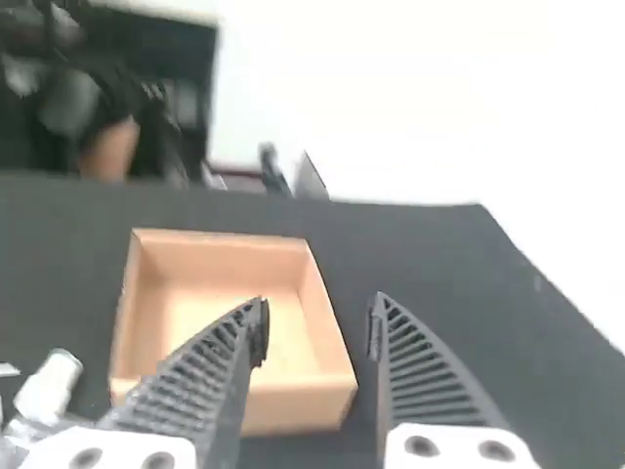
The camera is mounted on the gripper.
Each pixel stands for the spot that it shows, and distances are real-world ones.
distance from the point at [456, 203] to the point at [62, 337] is roughly 47.4 centimeters
From the camera's viewpoint, the farther of the point at [512, 228] and the point at [535, 349] is the point at [512, 228].
Between the point at [62, 337] and the point at [437, 35], the lens is nearest to the point at [62, 337].
From the viewpoint of this photo, the point at [606, 343] is 44.5 centimeters away.
The picture puts the point at [456, 203] at a depth of 58.9 centimeters.
Between the point at [535, 349] and the point at [437, 35], the distance is 59.2 centimeters.
